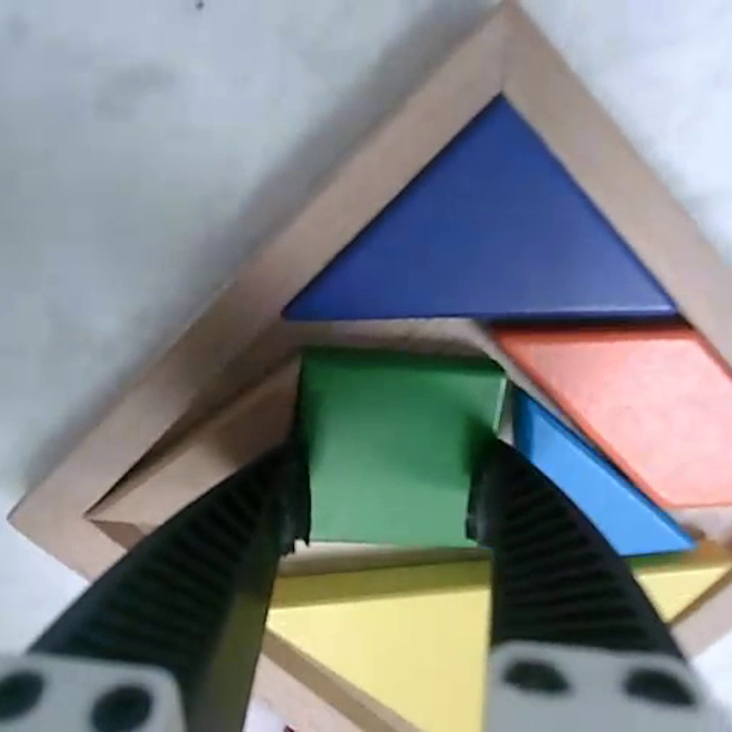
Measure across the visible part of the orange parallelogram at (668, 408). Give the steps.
Actual span ≈ 2.9 cm
Endpoints: (615, 461), (717, 361)
Span in the image = √((717 − 615)² + (461 − 361)²) = 143 px
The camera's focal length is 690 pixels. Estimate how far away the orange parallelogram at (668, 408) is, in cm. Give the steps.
Depth = focal length × actual span / span in the image = 690 × 2.9 / 143 = 14.0 cm
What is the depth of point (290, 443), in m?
0.135
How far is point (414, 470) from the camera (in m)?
0.142
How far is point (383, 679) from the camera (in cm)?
17.1
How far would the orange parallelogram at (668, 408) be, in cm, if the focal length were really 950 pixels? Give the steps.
Depth = focal length × actual span / span in the image = 950 × 2.9 / 143 = 19.3 cm
